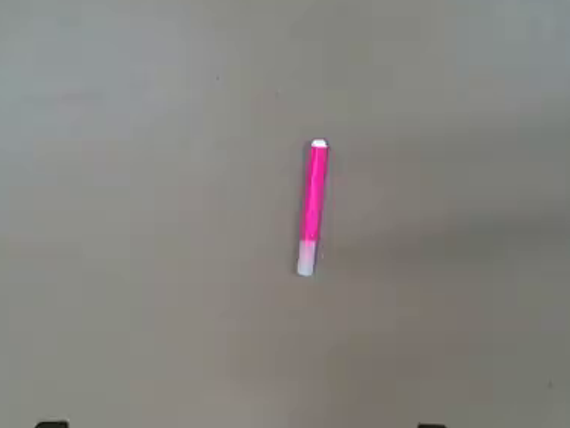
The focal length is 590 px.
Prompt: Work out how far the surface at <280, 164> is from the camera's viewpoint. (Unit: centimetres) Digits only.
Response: 56.7

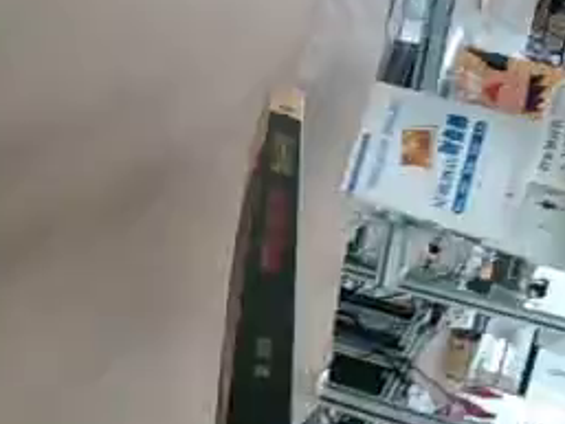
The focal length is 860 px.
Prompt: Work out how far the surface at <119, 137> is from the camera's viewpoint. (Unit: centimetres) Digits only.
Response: 74.1

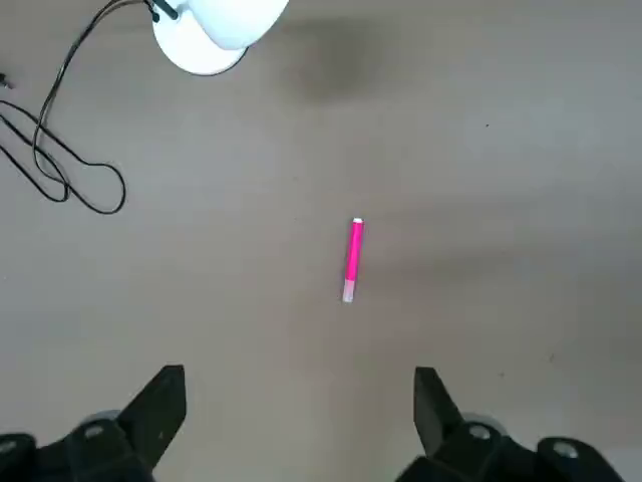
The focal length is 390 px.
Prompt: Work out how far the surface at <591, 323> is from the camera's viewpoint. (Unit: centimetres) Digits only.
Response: 63.2

